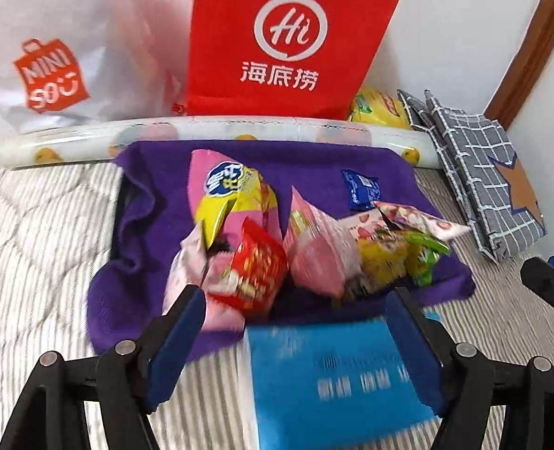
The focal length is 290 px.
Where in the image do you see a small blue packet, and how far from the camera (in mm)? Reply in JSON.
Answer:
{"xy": [358, 188], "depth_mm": 326}

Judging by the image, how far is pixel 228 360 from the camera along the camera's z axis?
0.676 feet

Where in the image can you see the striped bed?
(33,270)

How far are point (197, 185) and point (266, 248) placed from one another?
86 millimetres

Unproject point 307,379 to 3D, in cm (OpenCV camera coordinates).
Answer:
(1.7, 9.2, 15.3)

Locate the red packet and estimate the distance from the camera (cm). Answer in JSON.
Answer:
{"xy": [254, 275], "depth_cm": 19.2}

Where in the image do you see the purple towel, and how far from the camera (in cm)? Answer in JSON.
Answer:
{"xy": [150, 224], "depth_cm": 25.8}

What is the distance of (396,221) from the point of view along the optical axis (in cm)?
26.9

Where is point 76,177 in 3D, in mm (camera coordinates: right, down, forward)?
(-239, -54, 279)

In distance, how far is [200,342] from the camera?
0.591ft

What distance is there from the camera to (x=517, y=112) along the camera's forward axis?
48.6cm

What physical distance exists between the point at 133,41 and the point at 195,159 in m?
0.166

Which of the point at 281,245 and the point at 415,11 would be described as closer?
the point at 281,245

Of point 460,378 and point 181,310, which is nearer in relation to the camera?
point 460,378

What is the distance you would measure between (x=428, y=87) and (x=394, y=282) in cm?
47.3

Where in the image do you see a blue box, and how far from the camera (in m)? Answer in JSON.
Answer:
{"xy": [332, 392], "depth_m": 0.150}

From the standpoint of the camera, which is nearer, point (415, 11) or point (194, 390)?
point (194, 390)

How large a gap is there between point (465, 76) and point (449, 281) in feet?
1.658

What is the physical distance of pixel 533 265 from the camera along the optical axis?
118mm

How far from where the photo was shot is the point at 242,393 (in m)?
0.191

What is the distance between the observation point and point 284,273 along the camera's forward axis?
211 mm

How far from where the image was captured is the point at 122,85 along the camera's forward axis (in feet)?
0.870
